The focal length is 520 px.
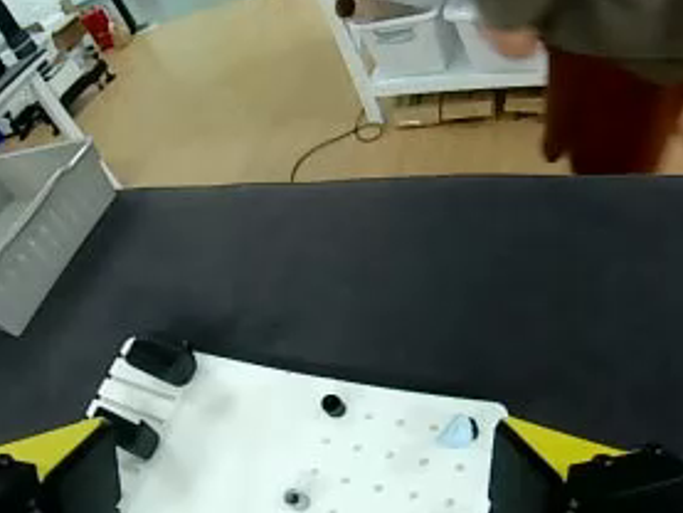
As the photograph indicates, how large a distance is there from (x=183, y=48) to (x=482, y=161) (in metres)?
2.541

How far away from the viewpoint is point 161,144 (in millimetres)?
2398

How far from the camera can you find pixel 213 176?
2.018m

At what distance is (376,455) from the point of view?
0.892ft

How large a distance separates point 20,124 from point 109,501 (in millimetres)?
4145

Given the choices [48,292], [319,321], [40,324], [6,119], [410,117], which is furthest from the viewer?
[6,119]

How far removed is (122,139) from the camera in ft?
8.598

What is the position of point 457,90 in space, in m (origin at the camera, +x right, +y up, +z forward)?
(0.409, 0.581, 1.736)

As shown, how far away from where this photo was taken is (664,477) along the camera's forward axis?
65 millimetres

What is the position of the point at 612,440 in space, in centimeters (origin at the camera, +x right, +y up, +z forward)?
(14.1, -9.5, 23.3)

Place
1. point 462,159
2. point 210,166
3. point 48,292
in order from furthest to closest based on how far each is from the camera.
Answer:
point 210,166
point 462,159
point 48,292

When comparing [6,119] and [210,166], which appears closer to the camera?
[210,166]

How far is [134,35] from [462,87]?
359.5 cm

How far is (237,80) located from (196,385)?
8.063 feet

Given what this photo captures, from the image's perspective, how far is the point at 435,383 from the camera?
295 mm

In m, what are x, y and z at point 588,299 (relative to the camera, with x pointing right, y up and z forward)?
(0.149, -0.027, 0.291)

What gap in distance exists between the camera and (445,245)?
1.184ft

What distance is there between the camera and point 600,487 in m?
0.067

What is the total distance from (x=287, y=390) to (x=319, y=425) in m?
0.035

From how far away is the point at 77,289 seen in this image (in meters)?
0.491

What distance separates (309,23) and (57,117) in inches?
60.42

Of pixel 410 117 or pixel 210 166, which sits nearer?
pixel 410 117

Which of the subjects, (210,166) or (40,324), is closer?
(40,324)
